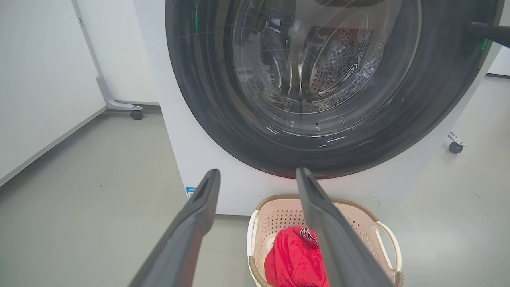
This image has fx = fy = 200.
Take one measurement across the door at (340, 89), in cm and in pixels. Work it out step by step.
True span ≈ 47.4 cm
Endpoints: (180, 89), (467, 89)
Span in pixels = 467 − 180 = 287 px
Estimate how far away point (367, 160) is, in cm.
39.7
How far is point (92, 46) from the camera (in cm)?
92.7
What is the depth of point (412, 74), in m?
0.324
